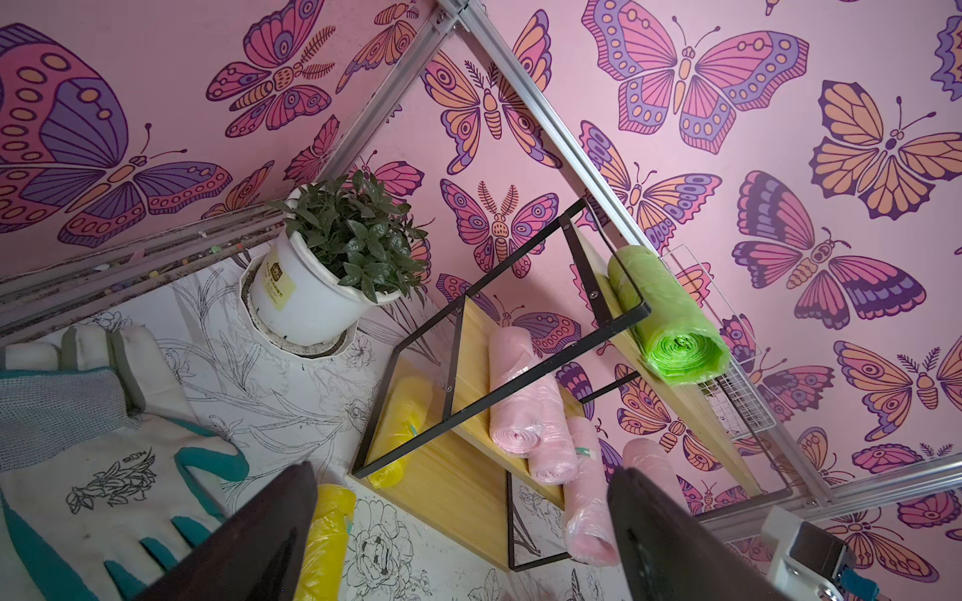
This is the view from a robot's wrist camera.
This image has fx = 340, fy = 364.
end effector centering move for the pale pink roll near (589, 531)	right 12.4cm and down 26.0cm
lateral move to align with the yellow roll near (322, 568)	left 12.4cm
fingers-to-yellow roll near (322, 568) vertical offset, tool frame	down 24.2cm
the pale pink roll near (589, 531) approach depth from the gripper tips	13.8cm
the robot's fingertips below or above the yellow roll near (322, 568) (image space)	above
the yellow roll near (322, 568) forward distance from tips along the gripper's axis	9.8cm
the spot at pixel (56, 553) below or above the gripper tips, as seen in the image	below
